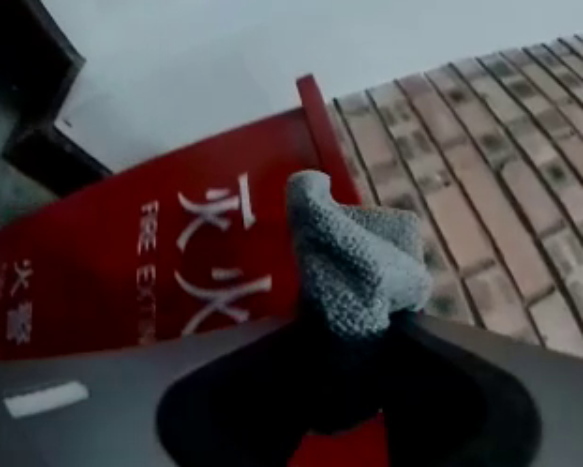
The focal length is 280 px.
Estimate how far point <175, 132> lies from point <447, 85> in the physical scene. 50.3 centimeters
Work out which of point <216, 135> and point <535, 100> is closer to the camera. point <216, 135>
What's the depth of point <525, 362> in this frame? 5.3 centimeters
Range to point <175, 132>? 49.5 centimeters
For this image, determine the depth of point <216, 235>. 19.8 centimeters
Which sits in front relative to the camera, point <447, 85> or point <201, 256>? point <201, 256>
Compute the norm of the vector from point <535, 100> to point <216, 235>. 52.8 centimeters
